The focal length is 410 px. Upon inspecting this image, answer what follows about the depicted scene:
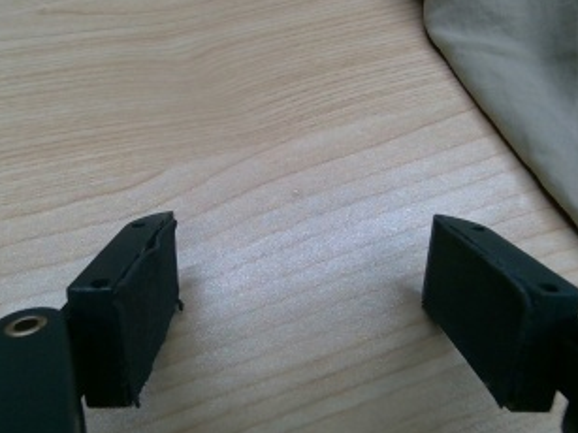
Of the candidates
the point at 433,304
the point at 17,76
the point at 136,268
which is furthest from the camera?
the point at 17,76

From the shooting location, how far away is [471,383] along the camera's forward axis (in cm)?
9.9

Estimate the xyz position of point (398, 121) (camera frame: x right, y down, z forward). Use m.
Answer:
(0.037, -0.032, 0.141)

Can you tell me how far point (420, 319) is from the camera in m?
0.11

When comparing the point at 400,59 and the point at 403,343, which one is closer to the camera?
the point at 403,343

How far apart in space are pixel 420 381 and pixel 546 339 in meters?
0.04

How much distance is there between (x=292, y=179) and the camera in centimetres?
12.6

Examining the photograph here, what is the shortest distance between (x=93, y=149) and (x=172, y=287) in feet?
0.22

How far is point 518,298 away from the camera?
0.216 ft

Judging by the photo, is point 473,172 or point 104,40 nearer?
point 473,172

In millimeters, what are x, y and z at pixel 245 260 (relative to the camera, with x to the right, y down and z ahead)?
(-12, 12, 111)

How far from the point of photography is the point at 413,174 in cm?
13.0

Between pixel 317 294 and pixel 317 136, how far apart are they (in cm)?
5.4

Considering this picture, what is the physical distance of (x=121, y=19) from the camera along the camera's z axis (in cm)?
16.1

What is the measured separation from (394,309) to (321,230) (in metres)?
0.03

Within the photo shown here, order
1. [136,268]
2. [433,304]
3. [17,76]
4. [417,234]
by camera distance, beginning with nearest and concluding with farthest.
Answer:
[136,268], [433,304], [417,234], [17,76]

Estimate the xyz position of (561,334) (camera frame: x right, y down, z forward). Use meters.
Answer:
(0.041, 0.018, 0.064)

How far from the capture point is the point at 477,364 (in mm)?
76

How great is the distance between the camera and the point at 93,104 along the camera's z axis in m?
0.14

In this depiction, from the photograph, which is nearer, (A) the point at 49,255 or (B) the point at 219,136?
(A) the point at 49,255

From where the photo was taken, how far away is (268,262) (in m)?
0.11

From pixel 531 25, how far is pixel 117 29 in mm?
154

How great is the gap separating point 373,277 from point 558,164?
74 millimetres
